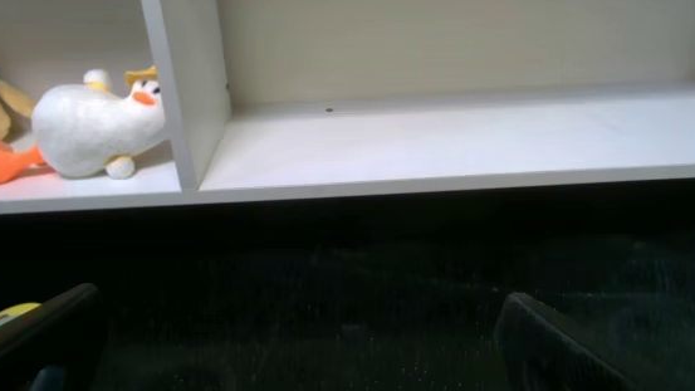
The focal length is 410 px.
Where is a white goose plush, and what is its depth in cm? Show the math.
Location: (96, 128)
Edges: (66, 86), (72, 176)
Size in the image = sqrt((72 - 66)^2 + (176 - 86)^2) = 90 px
Actual size ≈ 7.3 cm
Depth = focal length * actual size / size in the image = 410 * 7.3 / 90 = 33.3 cm
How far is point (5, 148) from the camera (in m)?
0.38
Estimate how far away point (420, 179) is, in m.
0.32
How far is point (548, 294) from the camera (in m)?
0.31
